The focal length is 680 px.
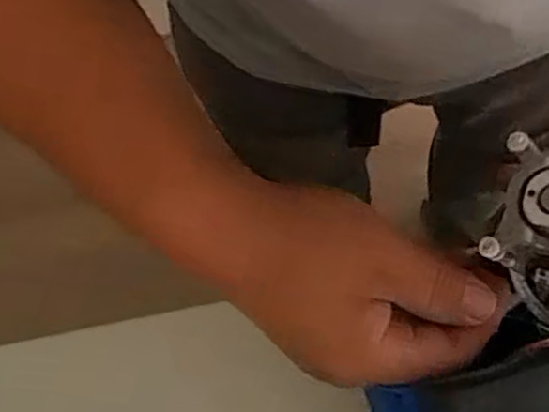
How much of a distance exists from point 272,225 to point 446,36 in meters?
0.14

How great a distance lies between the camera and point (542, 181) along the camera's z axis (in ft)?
0.81

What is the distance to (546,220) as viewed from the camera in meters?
0.24

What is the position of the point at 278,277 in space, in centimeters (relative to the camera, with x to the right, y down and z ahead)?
(0.3, 2.8, 26.7)

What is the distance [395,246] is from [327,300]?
0.04m

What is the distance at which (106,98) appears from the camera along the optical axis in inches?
13.34

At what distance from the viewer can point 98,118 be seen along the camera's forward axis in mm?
338

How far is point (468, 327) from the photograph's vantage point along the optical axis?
0.932 feet

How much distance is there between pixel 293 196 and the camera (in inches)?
11.23

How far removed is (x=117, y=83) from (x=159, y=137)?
3.2cm

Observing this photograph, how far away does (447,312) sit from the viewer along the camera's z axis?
28.2 cm

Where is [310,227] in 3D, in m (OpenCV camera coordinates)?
(0.016, 0.009, 0.278)

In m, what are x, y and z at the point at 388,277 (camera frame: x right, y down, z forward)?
(0.048, 0.030, 0.276)

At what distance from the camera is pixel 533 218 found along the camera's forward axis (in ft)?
0.81

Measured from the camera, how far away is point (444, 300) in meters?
0.28
